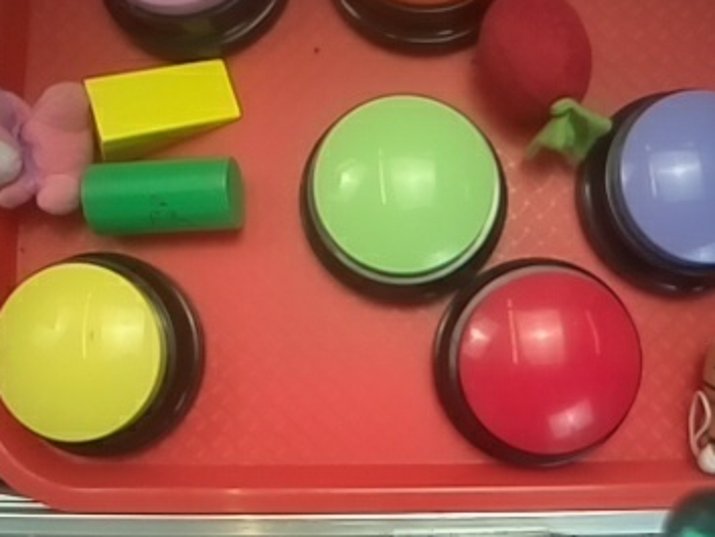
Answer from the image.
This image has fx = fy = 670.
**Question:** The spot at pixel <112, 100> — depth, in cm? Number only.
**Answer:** 29.0

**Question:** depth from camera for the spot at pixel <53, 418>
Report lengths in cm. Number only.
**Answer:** 25.9

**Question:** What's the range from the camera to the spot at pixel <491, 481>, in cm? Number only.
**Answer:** 26.2

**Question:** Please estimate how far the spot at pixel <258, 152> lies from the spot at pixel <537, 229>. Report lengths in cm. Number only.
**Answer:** 12.6

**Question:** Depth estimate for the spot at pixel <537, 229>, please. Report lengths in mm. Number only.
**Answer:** 287

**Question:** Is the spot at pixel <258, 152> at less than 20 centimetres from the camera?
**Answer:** no

